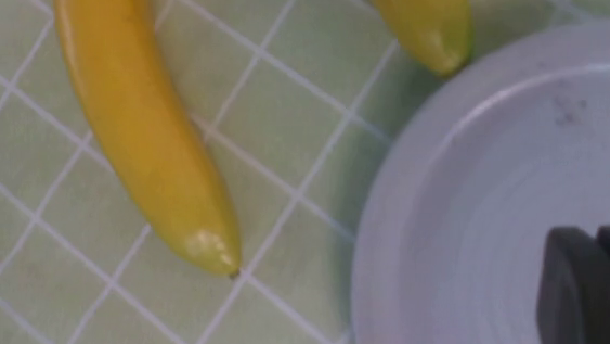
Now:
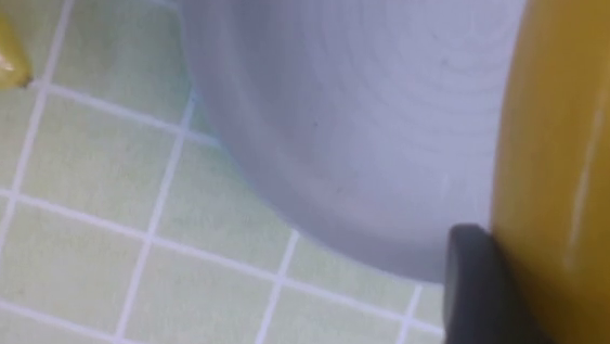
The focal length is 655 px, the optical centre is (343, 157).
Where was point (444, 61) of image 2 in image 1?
hidden
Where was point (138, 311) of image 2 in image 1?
out of view
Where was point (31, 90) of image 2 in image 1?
[235, 276]
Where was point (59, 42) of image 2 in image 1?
[266, 246]
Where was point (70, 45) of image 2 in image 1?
[274, 250]
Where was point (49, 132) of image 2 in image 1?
[236, 313]
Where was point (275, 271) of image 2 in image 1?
out of view
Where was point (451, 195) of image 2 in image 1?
out of view
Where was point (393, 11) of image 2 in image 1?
hidden
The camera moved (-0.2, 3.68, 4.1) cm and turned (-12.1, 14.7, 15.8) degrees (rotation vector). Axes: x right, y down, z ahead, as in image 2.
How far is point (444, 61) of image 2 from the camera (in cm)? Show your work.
In image 1: hidden, so can't triangulate
Depth by eye: about 22.7 cm
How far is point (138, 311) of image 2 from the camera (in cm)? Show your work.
In image 1: out of view, so can't triangulate
Depth by eye: about 23.9 cm
